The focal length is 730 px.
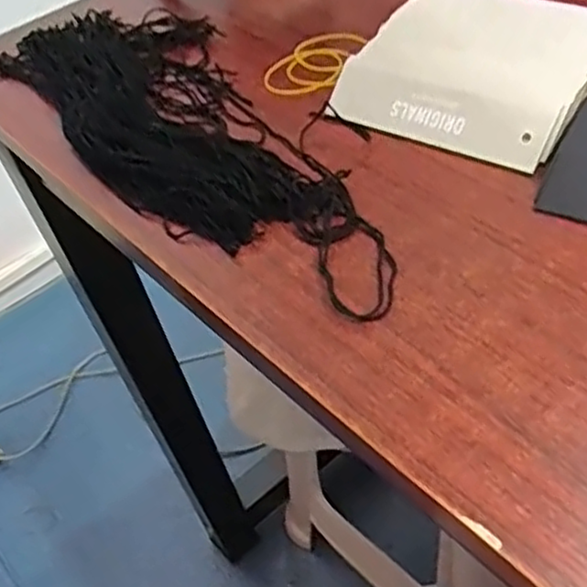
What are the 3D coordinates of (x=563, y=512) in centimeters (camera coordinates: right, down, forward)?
(8.9, 7.2, 23.3)

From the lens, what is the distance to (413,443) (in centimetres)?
26.1

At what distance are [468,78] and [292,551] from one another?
0.751 metres

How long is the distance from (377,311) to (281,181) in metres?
0.098

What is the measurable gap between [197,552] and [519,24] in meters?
0.840

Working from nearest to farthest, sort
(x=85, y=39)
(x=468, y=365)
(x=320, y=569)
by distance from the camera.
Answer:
(x=468, y=365)
(x=85, y=39)
(x=320, y=569)

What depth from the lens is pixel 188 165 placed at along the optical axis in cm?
38.5

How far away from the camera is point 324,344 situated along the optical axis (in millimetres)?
301

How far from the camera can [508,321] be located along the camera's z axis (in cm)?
29.9

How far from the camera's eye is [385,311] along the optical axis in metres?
0.310

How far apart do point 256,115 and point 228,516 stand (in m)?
0.687

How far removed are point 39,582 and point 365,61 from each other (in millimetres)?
934

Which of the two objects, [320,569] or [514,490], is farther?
[320,569]

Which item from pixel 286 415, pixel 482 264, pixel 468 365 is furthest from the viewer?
pixel 286 415

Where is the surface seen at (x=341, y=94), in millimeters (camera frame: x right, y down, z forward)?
(27, -111, 418)

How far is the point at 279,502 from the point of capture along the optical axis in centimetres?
99.5

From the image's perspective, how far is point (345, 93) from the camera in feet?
1.367

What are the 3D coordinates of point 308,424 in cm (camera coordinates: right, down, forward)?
(1.5, 12.9, 70.8)

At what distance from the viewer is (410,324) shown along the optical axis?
30.3cm

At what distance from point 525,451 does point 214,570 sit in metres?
0.833

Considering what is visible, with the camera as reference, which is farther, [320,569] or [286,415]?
[320,569]

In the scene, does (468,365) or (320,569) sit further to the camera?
(320,569)

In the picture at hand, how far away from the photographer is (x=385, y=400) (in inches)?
10.83
